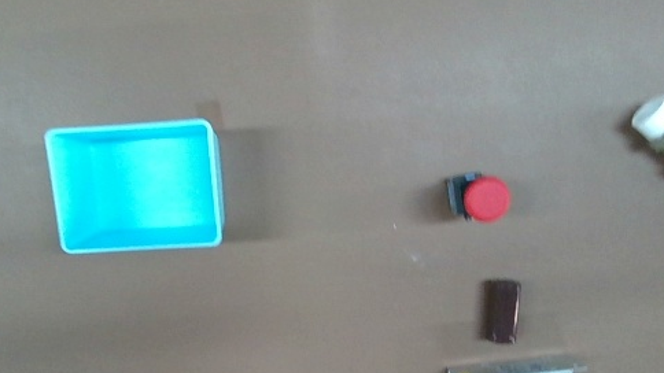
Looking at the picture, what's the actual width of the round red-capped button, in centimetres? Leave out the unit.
3.9

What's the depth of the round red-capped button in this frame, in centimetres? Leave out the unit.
45.2

